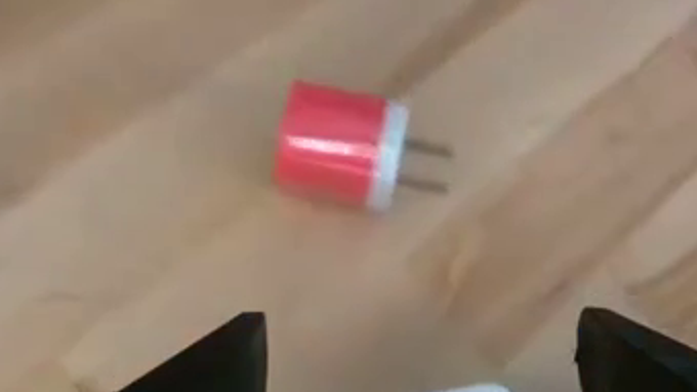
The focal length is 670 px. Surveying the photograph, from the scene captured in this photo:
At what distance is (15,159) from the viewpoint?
0.210 metres

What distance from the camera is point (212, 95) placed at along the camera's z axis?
224 mm

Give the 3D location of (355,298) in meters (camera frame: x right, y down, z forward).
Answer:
(0.002, 0.031, 0.202)

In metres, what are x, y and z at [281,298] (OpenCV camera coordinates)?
(-0.020, 0.031, 0.200)

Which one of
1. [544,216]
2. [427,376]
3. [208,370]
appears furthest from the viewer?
[544,216]

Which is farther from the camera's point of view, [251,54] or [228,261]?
[251,54]

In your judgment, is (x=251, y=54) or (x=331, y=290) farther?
(x=251, y=54)

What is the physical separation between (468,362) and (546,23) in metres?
0.130

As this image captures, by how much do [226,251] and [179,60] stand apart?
0.069 m

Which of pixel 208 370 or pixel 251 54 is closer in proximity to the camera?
pixel 208 370

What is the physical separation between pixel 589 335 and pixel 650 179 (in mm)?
144

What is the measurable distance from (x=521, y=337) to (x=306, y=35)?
4.92 inches

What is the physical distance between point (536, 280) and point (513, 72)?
0.252 feet

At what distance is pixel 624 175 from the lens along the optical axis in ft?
0.740

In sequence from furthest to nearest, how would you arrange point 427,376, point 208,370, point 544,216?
point 544,216 → point 427,376 → point 208,370

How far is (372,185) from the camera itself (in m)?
0.192

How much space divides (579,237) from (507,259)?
0.086ft

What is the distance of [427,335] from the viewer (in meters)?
0.199

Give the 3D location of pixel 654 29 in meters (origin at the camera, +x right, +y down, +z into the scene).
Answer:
(0.117, -0.063, 0.252)

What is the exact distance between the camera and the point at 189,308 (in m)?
0.197

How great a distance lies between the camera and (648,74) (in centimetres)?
24.3

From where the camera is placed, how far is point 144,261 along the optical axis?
0.202 meters

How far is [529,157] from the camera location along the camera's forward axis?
0.225 meters
